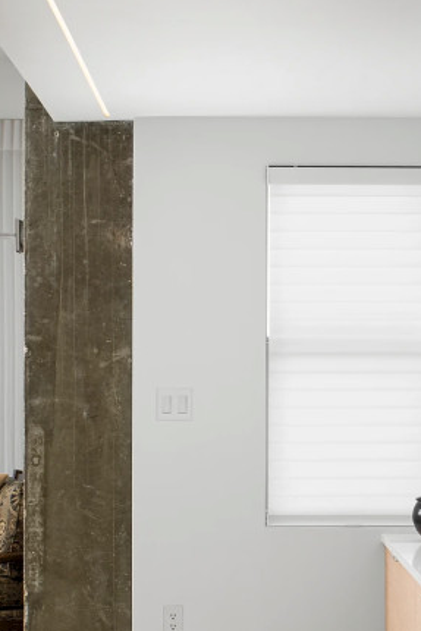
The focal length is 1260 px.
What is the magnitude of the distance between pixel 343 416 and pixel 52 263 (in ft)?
4.45

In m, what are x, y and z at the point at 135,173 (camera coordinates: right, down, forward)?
(-0.30, -0.58, 5.19)

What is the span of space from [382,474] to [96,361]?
1266mm

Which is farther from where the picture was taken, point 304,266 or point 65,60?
point 304,266

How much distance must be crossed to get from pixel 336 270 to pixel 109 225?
3.13 ft

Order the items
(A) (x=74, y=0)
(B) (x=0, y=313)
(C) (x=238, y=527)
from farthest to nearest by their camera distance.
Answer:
1. (B) (x=0, y=313)
2. (C) (x=238, y=527)
3. (A) (x=74, y=0)

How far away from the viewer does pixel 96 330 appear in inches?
205

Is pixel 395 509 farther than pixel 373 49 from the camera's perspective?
Yes

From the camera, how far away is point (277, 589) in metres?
5.08

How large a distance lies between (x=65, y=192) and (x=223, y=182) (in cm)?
65

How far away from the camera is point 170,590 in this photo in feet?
16.7

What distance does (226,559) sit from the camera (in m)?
5.08

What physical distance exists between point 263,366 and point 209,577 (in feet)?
2.91

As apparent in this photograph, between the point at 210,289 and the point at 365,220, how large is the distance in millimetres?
702

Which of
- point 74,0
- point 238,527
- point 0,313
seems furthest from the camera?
point 0,313

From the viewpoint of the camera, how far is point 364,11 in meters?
3.72

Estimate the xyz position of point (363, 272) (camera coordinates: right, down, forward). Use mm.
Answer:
(632, -179, 5175)

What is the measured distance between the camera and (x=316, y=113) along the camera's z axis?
508cm

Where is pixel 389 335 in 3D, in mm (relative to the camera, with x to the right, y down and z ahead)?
(740, 82, 5155)

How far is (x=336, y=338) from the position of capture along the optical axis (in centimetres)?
516

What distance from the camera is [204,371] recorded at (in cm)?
514

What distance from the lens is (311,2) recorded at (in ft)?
11.9
